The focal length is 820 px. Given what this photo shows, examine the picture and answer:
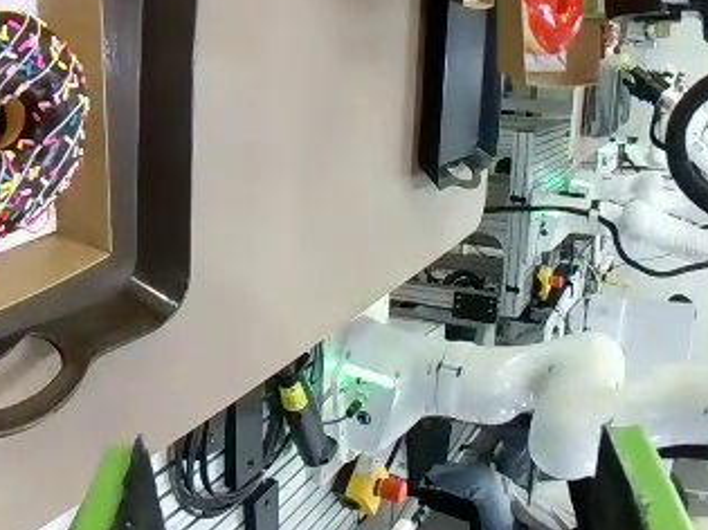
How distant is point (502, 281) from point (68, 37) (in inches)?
92.96

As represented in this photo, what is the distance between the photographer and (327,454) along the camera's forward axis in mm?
1071

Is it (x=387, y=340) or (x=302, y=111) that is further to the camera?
(x=387, y=340)

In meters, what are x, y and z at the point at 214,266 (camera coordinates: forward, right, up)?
(0.550, -0.095, -0.001)

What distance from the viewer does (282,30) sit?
0.585 meters

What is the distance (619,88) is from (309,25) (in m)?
2.368

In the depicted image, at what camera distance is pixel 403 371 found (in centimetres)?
113.9

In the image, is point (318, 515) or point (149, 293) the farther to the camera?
point (318, 515)

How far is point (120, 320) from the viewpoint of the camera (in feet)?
1.440

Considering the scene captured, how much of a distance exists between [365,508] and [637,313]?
5.760 feet

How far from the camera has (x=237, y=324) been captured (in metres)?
0.588

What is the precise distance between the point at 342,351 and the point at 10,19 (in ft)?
2.938

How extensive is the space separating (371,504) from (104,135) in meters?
1.003

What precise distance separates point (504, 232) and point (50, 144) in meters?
2.331

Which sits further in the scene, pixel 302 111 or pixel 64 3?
pixel 302 111

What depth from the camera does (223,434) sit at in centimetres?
87.8

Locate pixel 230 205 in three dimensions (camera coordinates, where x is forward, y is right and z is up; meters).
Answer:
(0.558, -0.086, 0.041)

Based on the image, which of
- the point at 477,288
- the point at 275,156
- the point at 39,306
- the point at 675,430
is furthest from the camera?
the point at 477,288

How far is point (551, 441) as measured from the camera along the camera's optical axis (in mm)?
1027

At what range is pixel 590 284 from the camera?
126.52 inches

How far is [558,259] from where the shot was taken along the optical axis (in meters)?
2.977

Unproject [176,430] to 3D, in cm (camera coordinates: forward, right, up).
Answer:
(53.4, -11.9, -11.3)

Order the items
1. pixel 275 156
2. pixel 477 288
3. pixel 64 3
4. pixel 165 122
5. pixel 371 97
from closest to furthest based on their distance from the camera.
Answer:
pixel 64 3 → pixel 165 122 → pixel 275 156 → pixel 371 97 → pixel 477 288
